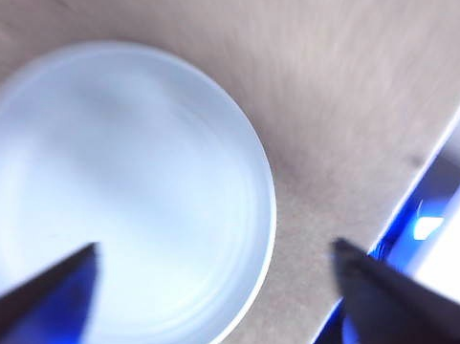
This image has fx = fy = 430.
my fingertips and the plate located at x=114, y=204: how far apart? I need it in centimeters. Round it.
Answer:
about 17 cm
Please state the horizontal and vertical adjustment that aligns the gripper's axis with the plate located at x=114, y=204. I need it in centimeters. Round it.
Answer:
left by 7 cm / down by 5 cm
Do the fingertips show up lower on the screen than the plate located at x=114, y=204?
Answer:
yes
